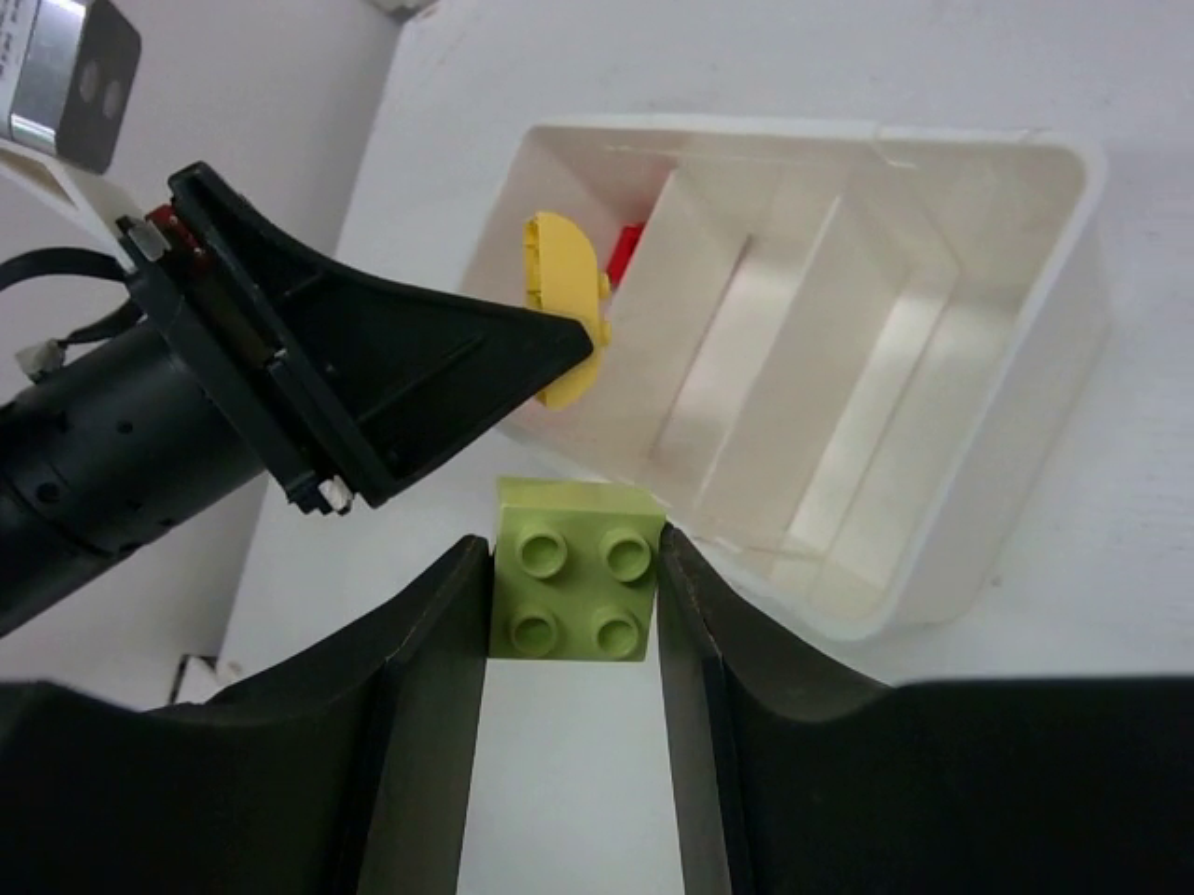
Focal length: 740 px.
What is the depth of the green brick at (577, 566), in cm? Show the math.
Actual size ≈ 3.5 cm
Edges: (572, 659), (582, 482)
Size in pixels = √((582 - 572)² + (659 - 482)²) = 177 px
Distance = focal length · actual size / size in pixels = 740 · 3.5 / 177 = 14.6 cm
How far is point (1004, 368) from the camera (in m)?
0.179
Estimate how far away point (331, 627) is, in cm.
56.1
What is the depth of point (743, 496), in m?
0.277
